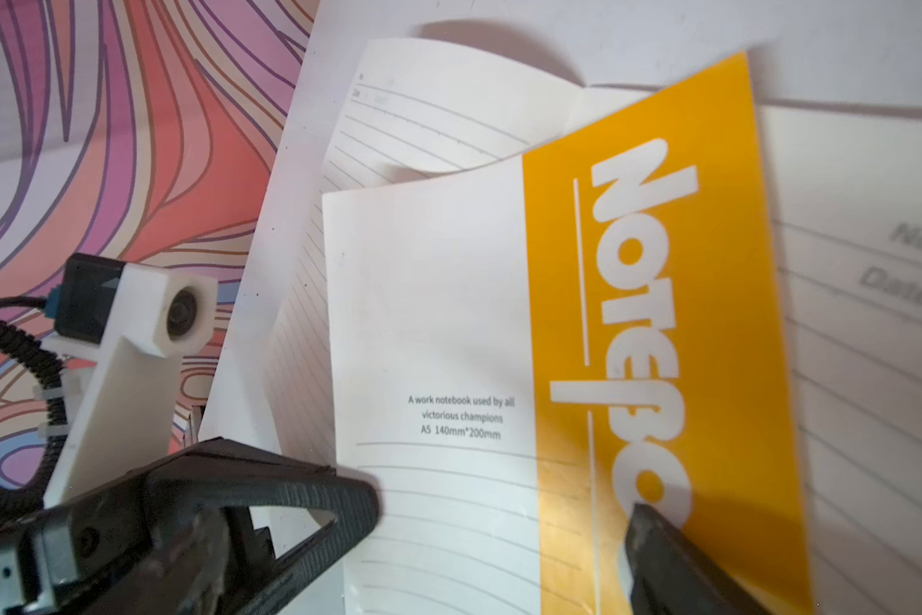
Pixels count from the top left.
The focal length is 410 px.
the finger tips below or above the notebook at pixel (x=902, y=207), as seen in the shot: below
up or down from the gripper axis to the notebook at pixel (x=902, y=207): up
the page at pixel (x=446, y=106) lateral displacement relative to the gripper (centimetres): right: 0.5
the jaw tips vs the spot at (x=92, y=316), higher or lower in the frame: lower
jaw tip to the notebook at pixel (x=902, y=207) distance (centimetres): 11.1
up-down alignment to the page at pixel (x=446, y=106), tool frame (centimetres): up: 7.6
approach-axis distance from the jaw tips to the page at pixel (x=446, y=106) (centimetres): 12.6
